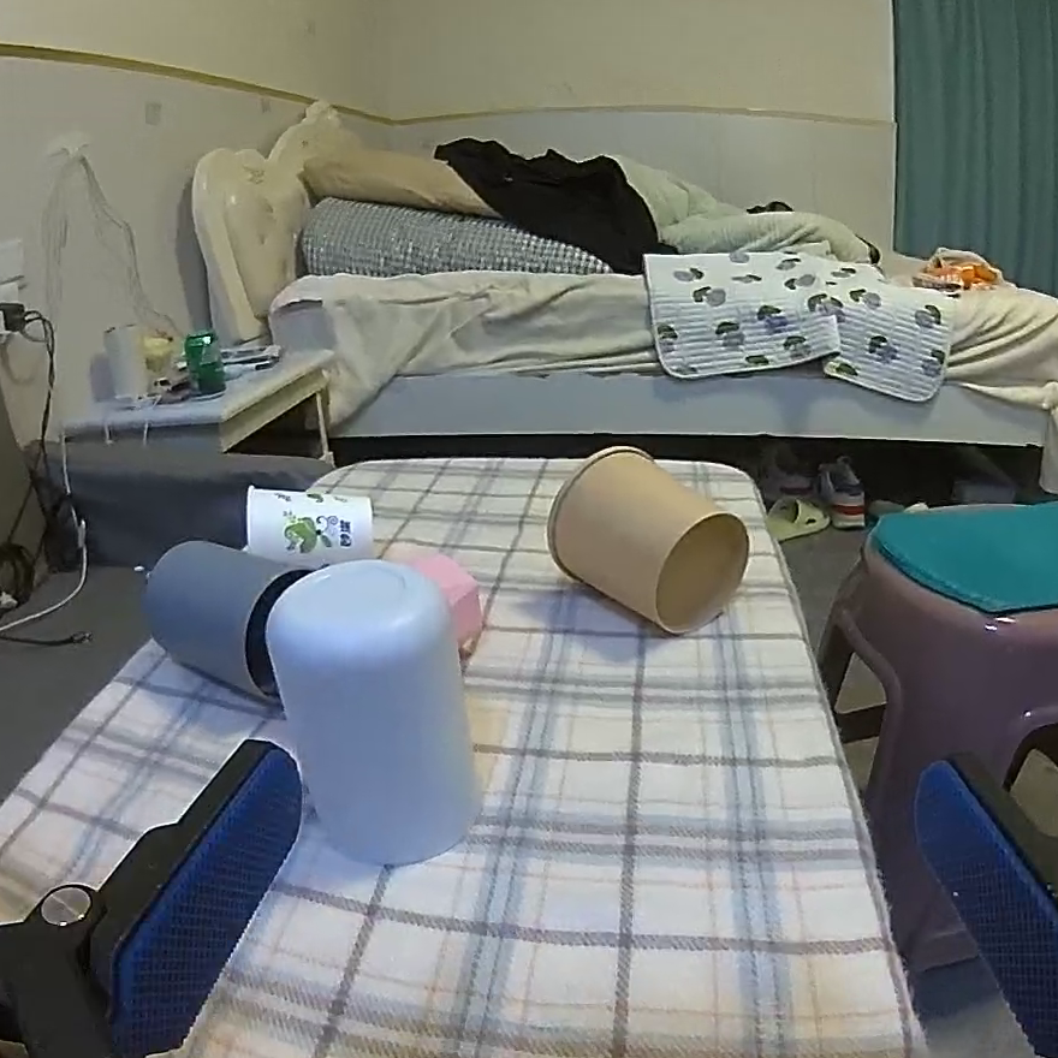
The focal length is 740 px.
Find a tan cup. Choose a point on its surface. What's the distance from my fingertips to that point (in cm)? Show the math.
Where the fingertips would meet: at (618, 740), depth ≈ 12.9 cm
Tan cup: at (628, 528), depth ≈ 39.8 cm
Forward = object depth - fingertip depth = 39.8 - 12.9 = 26.9 cm
Right of the fingertips ≈ 0.8 cm
Down from the fingertips ≈ -4.0 cm
Distance = √(forward² + right² + down²) = √(26.9² + 0.8² + (-4.0)²) = 27.2 cm
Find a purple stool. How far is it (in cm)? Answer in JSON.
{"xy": [1003, 626], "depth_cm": 50.6}
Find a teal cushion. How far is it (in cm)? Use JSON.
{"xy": [996, 556], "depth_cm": 58.8}
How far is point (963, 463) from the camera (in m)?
1.941
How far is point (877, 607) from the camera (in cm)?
59.6
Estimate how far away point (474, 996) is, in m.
0.206
